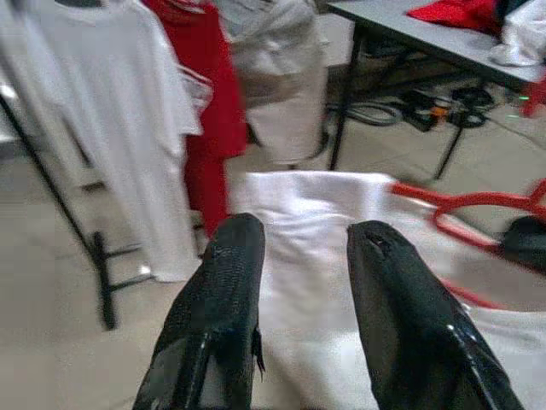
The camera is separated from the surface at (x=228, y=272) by 2.7 in.
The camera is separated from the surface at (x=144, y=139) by 29.9 in.
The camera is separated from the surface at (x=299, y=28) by 29.4 in.
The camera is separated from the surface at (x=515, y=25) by 22.4 in.
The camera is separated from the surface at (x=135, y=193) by 34.4 in.
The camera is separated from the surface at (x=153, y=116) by 28.0 in.
